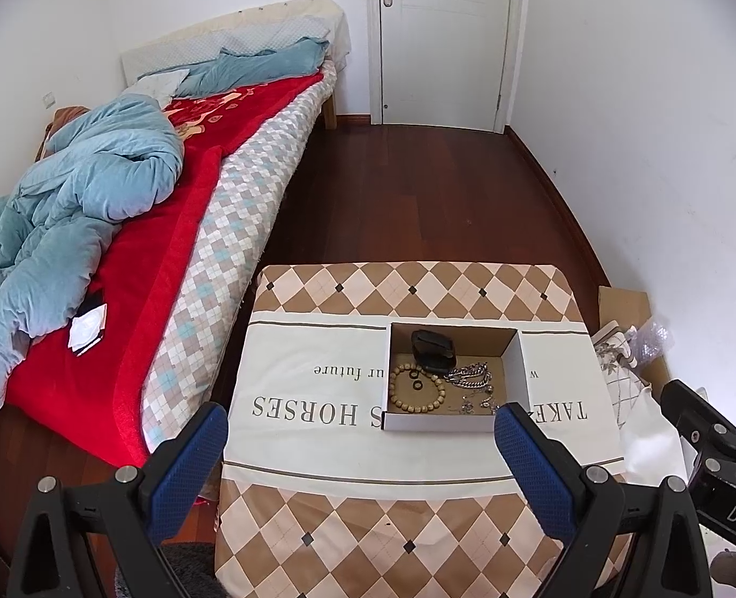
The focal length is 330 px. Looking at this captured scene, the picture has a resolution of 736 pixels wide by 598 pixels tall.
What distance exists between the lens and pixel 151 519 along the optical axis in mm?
51

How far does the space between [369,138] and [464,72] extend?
0.80 m

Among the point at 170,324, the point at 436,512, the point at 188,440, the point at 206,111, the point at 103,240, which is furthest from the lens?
the point at 206,111

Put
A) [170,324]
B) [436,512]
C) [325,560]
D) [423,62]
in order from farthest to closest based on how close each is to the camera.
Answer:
[423,62] > [170,324] > [436,512] > [325,560]

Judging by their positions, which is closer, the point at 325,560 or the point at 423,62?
the point at 325,560

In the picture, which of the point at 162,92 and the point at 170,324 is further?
the point at 162,92

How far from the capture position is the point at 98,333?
413 millimetres

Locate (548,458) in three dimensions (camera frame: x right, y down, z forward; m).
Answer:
(0.049, 0.042, 0.071)

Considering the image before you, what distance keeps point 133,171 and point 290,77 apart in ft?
3.81

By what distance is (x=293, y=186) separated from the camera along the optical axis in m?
1.57

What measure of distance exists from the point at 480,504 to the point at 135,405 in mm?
488

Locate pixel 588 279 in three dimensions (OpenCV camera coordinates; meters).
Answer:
(0.944, -0.089, 1.178)

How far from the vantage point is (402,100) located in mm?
1910

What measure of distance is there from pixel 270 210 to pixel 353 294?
362 mm

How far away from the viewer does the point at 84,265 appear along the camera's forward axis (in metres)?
0.47

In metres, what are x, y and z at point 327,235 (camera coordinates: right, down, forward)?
(-0.166, -0.261, 1.324)

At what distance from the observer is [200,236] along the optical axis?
0.61 m

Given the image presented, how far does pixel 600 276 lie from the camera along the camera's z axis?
3.607 feet

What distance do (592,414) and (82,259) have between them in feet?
3.14

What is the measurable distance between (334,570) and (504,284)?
0.52 meters

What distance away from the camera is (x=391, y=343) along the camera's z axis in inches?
17.75

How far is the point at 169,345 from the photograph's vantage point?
449 millimetres

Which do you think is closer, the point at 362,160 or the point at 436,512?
the point at 436,512
